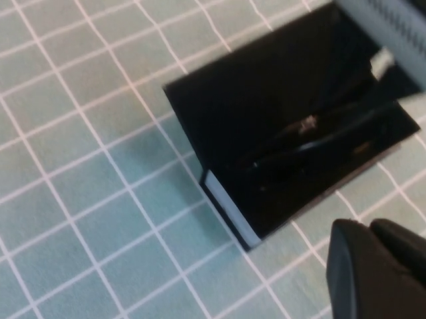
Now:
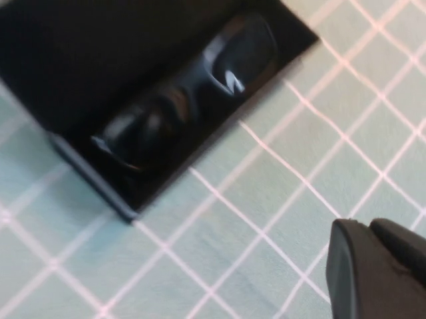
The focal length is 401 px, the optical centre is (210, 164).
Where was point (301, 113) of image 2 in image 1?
[395, 198]
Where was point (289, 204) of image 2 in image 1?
hidden
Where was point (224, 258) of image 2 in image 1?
[312, 304]
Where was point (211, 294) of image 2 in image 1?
out of view
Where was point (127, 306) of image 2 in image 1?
out of view
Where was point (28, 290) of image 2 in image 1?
[160, 289]
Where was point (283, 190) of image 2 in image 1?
hidden
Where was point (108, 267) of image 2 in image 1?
[220, 288]
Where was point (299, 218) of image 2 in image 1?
hidden
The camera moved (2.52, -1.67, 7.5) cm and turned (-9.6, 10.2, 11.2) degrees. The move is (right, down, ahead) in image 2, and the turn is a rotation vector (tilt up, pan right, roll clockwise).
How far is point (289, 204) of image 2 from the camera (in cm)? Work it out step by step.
In image 1: hidden, so can't triangulate
Estimated depth ≈ 25.4 cm
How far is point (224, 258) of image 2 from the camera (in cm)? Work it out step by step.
In image 1: (312, 304)
Lens distortion: small
With the camera's turn undone = (312, 304) rotated by (9.6, -10.2, -11.2) degrees = (253, 215)
Parallax in y = 215 - 258 = -43 px
Pixels from centre = 215 - 164 = 51 px
Depth = (focal length · move down - pixels from centre · move ahead) / parallax = (401 · (-1.67) - 51 · 7.5) / (-43) = (-669.67 - 382.5) / (-43) = -1052.17 / (-43) = 24.5 cm
